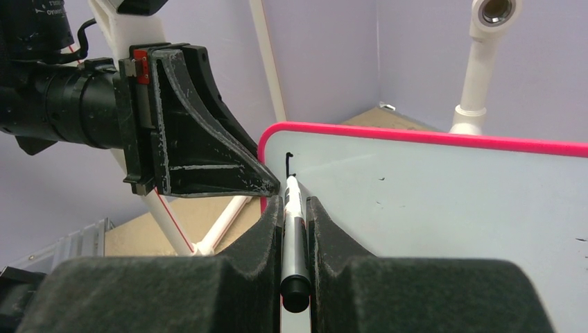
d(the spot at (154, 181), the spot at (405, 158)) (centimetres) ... 17.1
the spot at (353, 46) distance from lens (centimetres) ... 73.2
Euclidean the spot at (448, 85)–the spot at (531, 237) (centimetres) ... 55.5
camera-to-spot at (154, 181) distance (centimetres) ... 21.3
